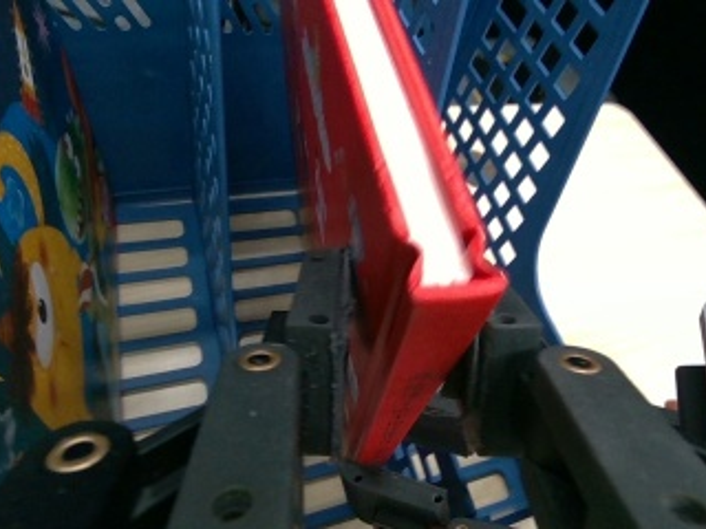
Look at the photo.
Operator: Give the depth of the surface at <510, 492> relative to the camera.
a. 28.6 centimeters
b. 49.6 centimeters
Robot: a.
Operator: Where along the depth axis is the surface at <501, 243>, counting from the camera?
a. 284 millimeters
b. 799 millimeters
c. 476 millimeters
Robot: a.
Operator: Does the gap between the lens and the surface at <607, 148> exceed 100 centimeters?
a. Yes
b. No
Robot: b.
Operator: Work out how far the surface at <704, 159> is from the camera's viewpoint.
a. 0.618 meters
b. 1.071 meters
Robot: b.
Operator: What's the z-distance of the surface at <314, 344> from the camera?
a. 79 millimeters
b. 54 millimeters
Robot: a.
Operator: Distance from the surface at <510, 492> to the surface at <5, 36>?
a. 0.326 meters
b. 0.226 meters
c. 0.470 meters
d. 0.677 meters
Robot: a.
